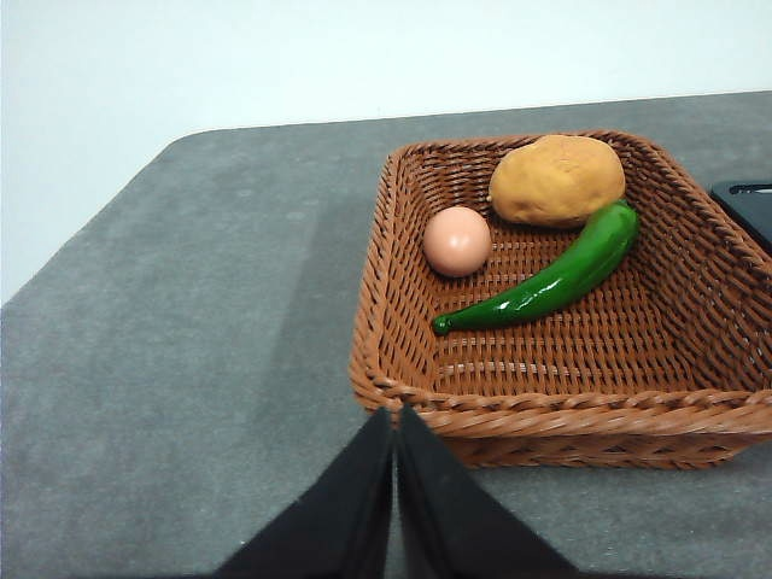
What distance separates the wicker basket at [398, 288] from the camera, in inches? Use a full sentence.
The z-distance from the camera to the wicker basket at [398, 288] is 11.3 inches.
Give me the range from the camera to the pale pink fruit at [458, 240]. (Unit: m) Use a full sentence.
The distance between the lens and the pale pink fruit at [458, 240] is 0.337 metres.
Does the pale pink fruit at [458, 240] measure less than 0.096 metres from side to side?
Yes.
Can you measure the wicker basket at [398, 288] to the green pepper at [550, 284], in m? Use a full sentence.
The distance separating the wicker basket at [398, 288] and the green pepper at [550, 284] is roughly 0.090 metres.
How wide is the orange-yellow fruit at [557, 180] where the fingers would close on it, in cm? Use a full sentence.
The physical width of the orange-yellow fruit at [557, 180] comes out to 6.4 centimetres.
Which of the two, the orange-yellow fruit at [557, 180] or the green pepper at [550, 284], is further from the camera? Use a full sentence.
Comparing how far the orange-yellow fruit at [557, 180] and the green pepper at [550, 284] are from the camera, the farther is the orange-yellow fruit.
